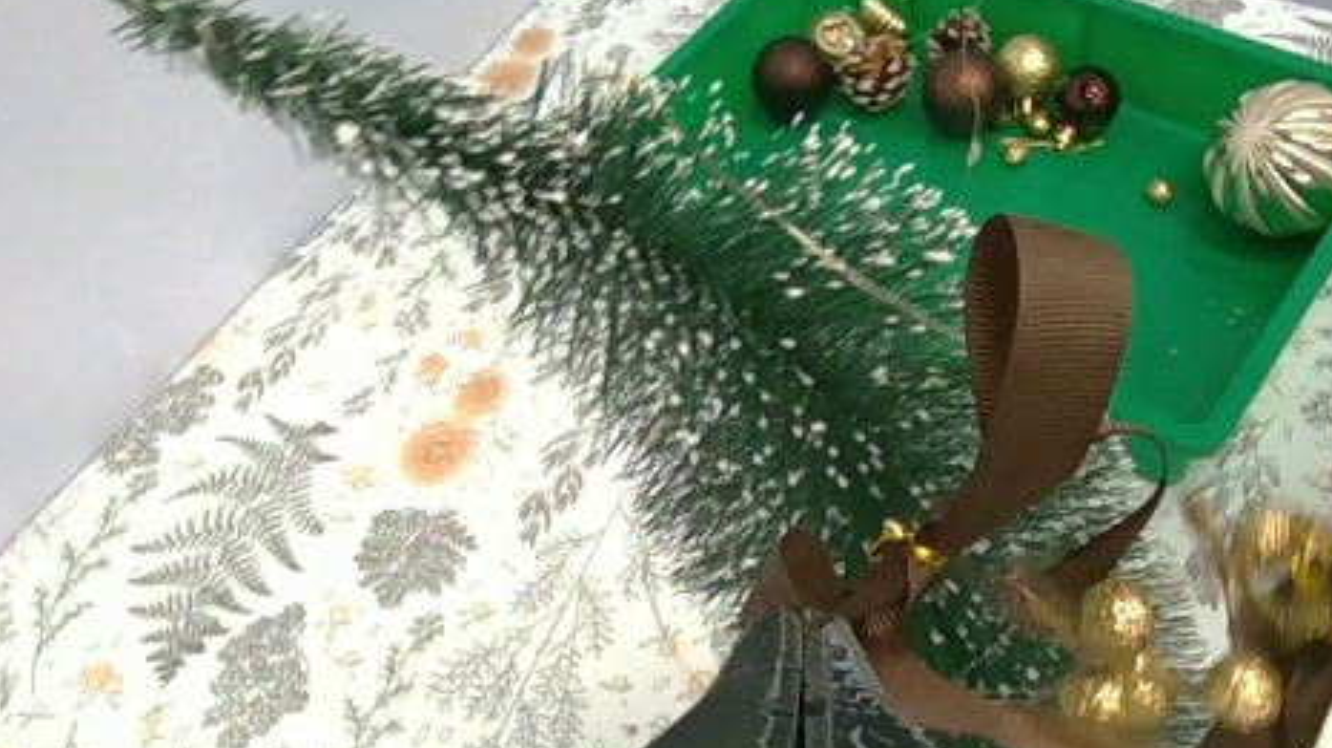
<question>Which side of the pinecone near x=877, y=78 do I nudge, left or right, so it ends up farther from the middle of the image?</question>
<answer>Left.</answer>
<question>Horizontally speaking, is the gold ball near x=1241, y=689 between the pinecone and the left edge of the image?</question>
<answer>No.</answer>
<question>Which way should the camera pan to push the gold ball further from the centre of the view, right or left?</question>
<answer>Left.</answer>
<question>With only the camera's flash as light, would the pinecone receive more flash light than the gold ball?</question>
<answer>No.</answer>
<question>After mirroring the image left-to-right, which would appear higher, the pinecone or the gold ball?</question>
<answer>The pinecone.</answer>
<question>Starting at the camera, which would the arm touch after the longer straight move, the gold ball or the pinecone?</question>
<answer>The pinecone.</answer>
